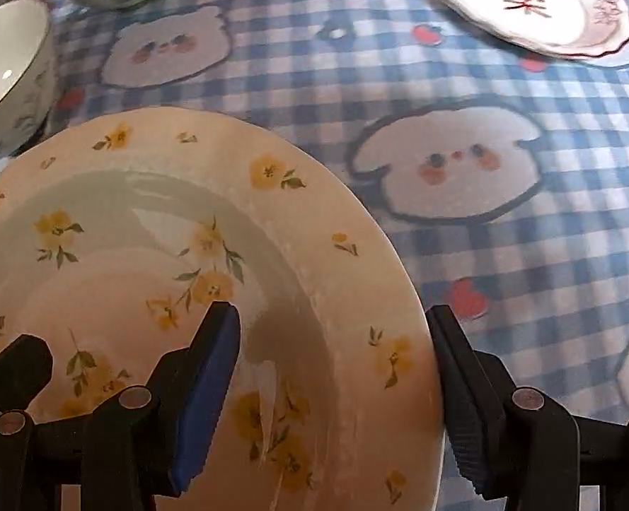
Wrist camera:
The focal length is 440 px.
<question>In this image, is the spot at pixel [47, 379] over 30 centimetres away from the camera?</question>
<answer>no</answer>
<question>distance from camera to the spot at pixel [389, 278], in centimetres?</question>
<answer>10.7 centimetres</answer>
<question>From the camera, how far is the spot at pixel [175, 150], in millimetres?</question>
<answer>134 millimetres</answer>
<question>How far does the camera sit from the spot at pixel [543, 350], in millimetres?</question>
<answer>200 millimetres</answer>
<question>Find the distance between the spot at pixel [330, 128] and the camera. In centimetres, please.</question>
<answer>24.6 centimetres</answer>
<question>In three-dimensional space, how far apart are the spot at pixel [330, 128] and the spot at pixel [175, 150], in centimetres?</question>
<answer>13.1 centimetres</answer>
